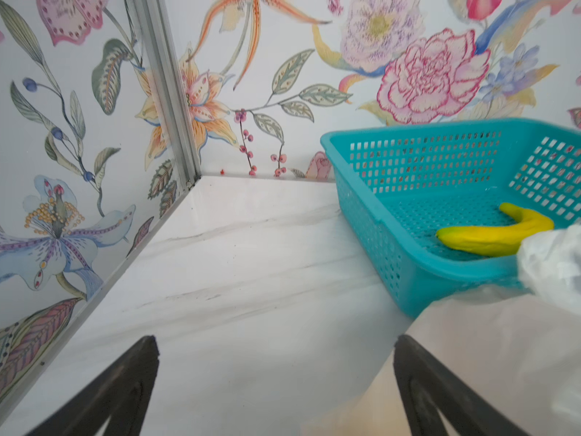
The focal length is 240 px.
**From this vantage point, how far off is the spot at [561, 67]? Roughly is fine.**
Its depth is about 15 in.

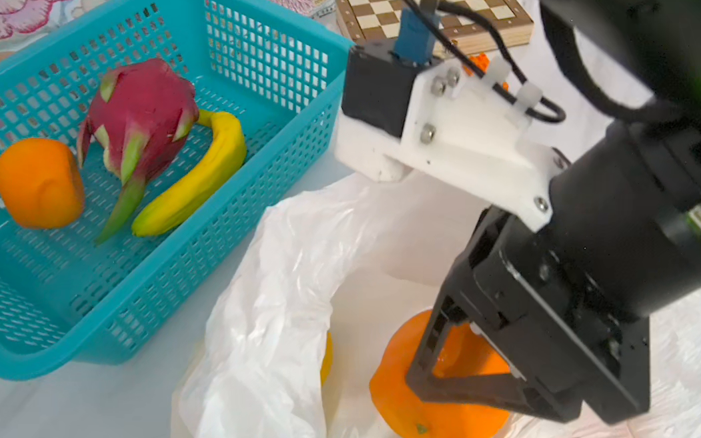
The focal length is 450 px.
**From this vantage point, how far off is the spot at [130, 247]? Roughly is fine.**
Its depth is about 17 in.

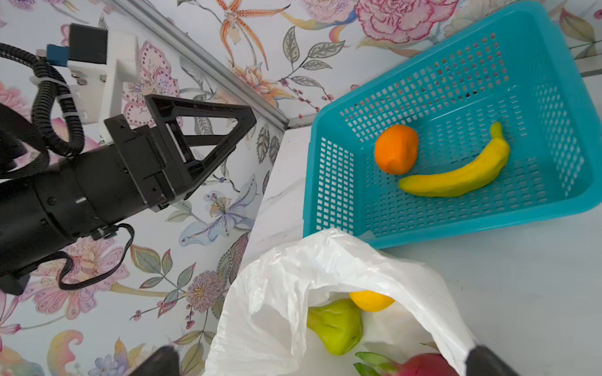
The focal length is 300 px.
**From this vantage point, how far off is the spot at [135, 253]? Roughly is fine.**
Its depth is about 25 in.

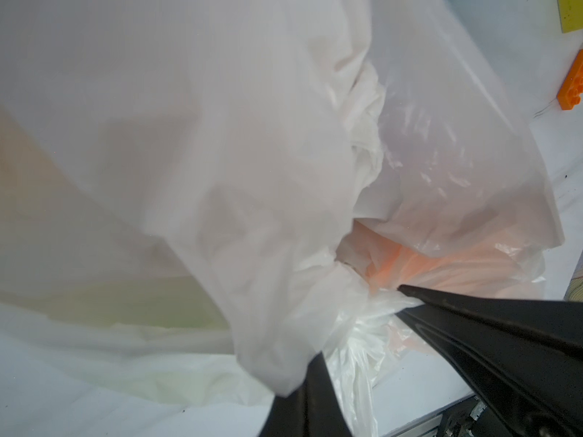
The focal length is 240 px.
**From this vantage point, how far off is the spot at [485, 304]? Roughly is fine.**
Its depth is about 4 in.

